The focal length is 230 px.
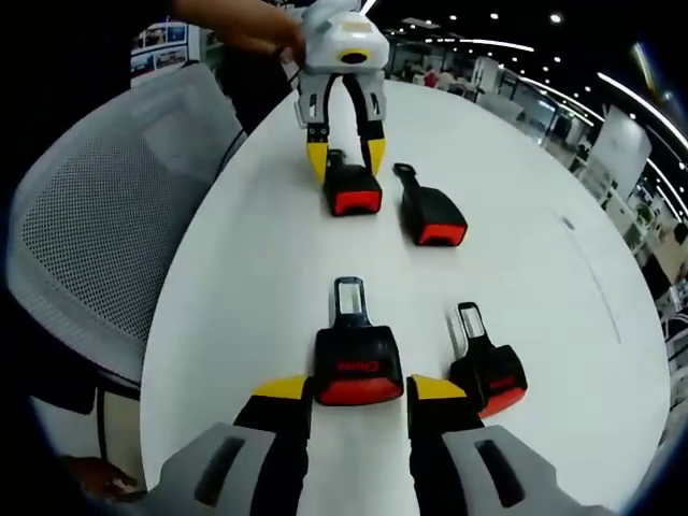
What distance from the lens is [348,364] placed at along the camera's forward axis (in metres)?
0.115

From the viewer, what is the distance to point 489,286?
0.624ft

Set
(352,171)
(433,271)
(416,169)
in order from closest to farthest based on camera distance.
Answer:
(433,271)
(352,171)
(416,169)

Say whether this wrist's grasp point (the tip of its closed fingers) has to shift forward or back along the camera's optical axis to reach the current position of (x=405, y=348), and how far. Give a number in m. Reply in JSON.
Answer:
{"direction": "forward", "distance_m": 0.027}

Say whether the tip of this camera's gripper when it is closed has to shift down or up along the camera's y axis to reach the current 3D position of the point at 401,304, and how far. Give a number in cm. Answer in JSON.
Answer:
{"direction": "up", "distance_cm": 3.2}

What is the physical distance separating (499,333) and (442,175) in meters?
0.244

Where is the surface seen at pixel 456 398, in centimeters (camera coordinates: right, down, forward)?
(4.3, 5.4, 7.5)

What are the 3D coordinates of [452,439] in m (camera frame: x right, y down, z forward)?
(0.031, 0.054, 0.051)

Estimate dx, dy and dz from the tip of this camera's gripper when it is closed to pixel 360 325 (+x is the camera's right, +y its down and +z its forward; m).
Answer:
(0.002, -0.023, 0.022)

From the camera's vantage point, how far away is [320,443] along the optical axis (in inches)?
4.32

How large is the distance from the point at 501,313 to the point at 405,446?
0.462 feet

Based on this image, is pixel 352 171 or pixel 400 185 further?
pixel 400 185

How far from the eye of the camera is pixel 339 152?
0.311 m

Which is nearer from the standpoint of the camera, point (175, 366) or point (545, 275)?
point (175, 366)

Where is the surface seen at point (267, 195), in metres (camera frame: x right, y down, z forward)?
(-0.097, -0.083, 0.243)

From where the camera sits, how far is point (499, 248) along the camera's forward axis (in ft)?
0.732

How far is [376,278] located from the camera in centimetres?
18.6

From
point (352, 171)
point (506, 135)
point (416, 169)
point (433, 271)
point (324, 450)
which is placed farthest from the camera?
point (506, 135)

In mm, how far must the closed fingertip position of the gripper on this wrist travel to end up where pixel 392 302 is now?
66

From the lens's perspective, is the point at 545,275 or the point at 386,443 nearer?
the point at 386,443

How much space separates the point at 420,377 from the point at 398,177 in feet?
0.841

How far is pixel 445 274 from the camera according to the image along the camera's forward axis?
19.4 cm

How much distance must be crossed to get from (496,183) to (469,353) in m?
0.333

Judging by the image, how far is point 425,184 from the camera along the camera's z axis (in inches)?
11.15

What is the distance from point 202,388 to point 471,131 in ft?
2.535

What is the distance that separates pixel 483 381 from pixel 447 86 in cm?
548.0

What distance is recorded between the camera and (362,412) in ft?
0.408
